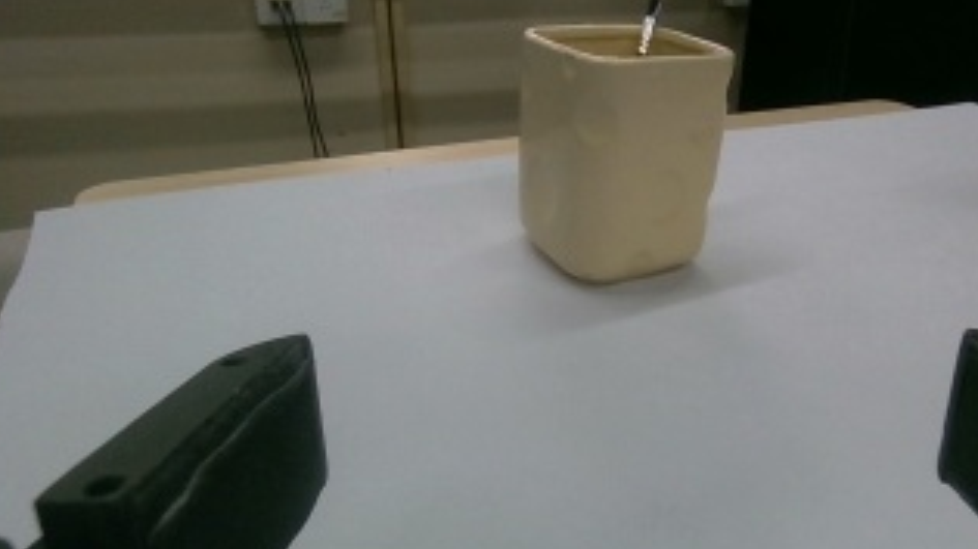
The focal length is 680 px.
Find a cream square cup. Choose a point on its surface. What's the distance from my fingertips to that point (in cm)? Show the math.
Where the fingertips would meet: at (623, 360), depth ≈ 11.4 cm
Cream square cup: at (622, 110), depth ≈ 28.3 cm
Ahead = object depth - fingertip depth = 28.3 - 11.4 = 16.9 cm
Right of the fingertips ≈ 1.4 cm
Down from the fingertips ≈ -9.4 cm
Distance = sqrt(ahead^2 + right^2 + down^2) = sqrt(16.9^2 + 1.4^2 + (-9.4)^2) = 19.4 cm
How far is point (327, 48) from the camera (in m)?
1.371
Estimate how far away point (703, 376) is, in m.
0.277
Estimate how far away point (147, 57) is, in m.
1.227
